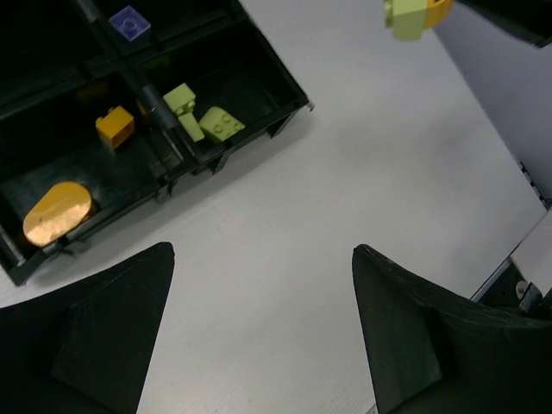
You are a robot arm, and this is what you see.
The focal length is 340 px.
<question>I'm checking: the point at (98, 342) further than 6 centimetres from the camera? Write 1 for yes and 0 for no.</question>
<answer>1</answer>
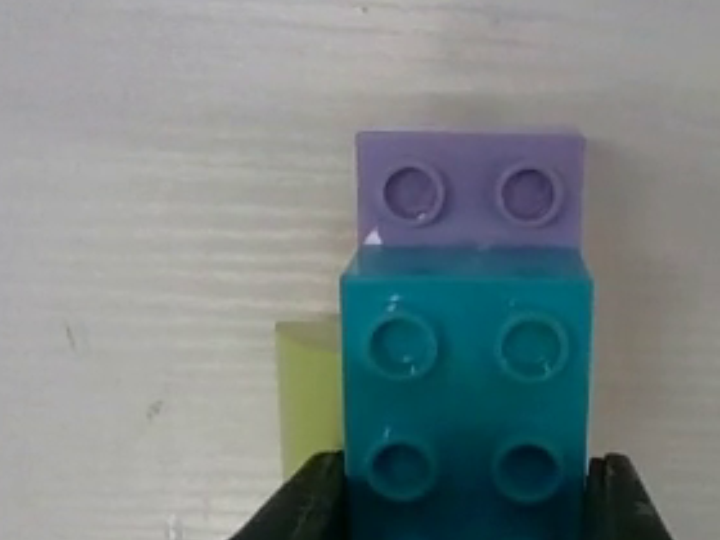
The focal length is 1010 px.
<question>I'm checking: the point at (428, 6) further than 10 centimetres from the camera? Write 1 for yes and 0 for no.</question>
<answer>1</answer>
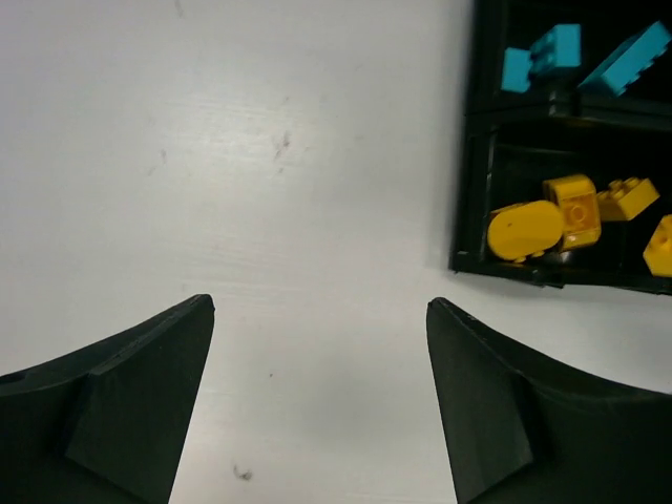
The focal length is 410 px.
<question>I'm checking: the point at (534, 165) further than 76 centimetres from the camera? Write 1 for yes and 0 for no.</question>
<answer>0</answer>
